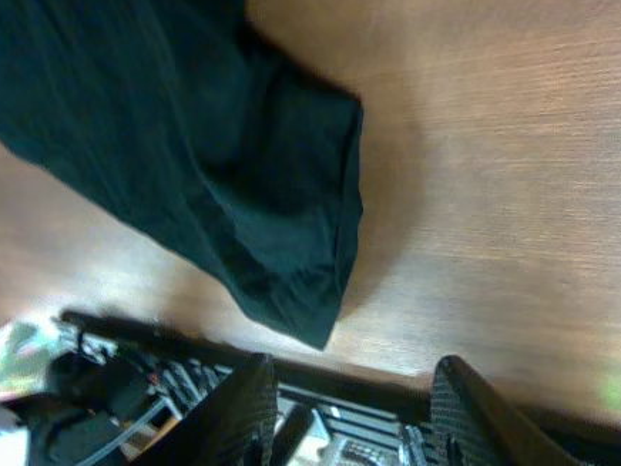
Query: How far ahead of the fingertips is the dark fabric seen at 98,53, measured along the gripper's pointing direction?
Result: 0.247 metres ahead.
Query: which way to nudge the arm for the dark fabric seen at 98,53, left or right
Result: That's left.
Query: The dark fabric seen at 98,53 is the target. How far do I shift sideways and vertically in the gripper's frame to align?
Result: You'd move 0.171 metres to the left and 0.038 metres up.
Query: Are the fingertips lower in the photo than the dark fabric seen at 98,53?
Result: Yes.
